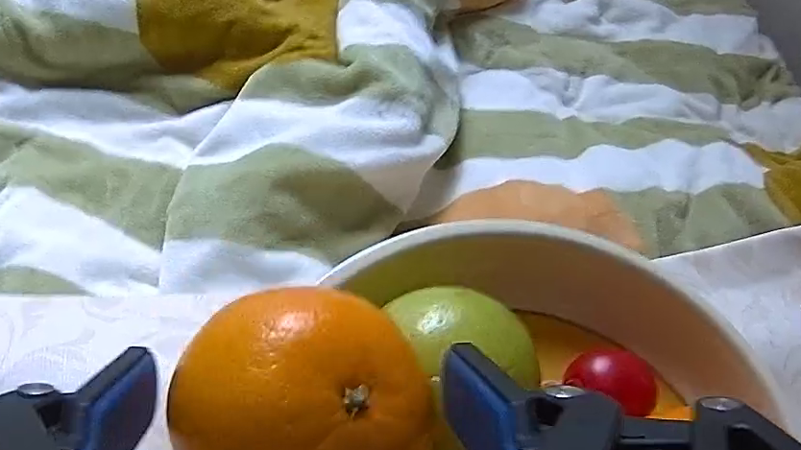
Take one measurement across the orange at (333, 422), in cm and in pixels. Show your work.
Real size ≈ 5.1 cm
Edges: (168, 397), (430, 437)
Apparent size = √((430 − 168)² + (437 − 397)²) = 265 px
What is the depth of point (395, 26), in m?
0.551
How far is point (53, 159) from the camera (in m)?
0.486
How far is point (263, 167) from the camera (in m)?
0.431
